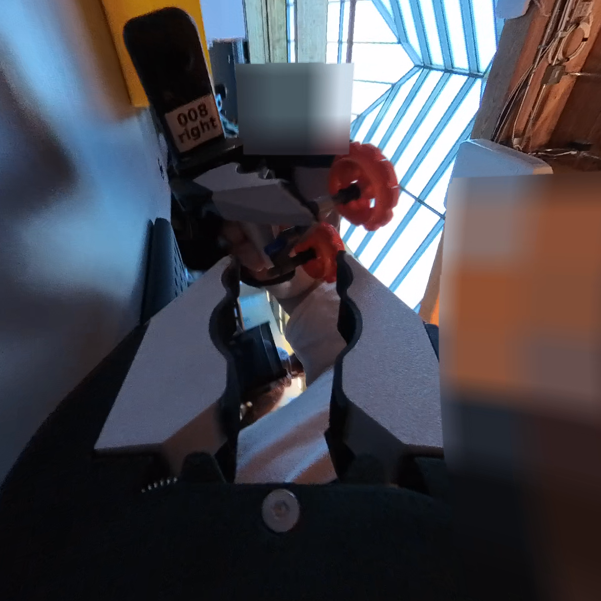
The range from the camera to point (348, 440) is 76 millimetres.
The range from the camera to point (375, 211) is 138 millimetres.
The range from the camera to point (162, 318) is 95 millimetres.
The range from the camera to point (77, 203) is 169 millimetres.
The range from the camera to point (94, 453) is 62 millimetres.
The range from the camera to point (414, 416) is 70 millimetres.
